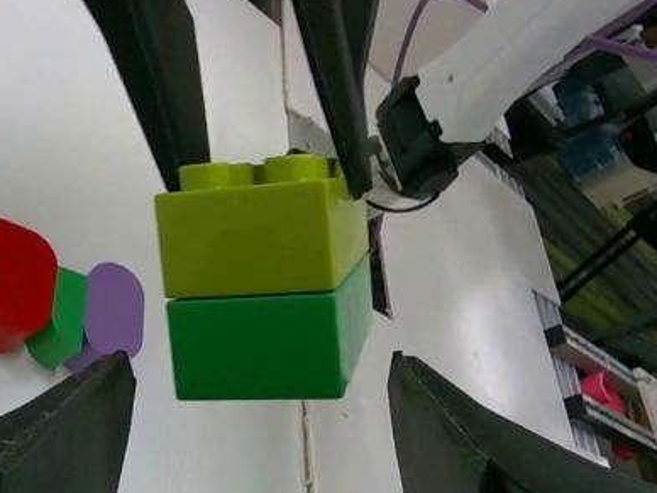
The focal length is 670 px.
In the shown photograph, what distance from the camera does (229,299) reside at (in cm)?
11.6

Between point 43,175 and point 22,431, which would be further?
point 43,175

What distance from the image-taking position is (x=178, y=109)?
13.6cm

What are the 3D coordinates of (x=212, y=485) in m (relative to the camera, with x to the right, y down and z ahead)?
(-0.074, 0.151, 0.408)

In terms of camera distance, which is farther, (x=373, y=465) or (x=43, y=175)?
(x=373, y=465)

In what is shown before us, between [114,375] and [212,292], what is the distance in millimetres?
35

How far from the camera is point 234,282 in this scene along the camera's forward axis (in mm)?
115

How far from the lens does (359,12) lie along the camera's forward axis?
161 millimetres

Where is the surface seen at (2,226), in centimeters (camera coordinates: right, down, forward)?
(-17.4, -1.1, 34.5)

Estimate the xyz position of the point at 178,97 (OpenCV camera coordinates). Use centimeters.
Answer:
(-3.1, -3.1, 13.8)

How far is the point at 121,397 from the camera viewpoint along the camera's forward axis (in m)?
0.138

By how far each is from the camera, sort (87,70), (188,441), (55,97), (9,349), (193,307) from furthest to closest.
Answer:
(87,70) → (55,97) → (188,441) → (9,349) → (193,307)

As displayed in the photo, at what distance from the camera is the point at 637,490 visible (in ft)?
0.242

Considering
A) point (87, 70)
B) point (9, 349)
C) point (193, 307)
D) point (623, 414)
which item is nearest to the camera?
point (193, 307)

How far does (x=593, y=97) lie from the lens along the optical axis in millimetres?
2285

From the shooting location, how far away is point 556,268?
3751mm

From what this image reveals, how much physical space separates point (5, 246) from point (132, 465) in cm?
14.2

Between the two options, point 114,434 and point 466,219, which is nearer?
point 114,434

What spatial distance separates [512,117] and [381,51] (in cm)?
100.3

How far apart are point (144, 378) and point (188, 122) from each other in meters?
0.298

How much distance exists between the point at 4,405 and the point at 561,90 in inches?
64.25

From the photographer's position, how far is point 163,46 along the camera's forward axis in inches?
5.38

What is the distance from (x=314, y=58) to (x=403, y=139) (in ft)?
1.469
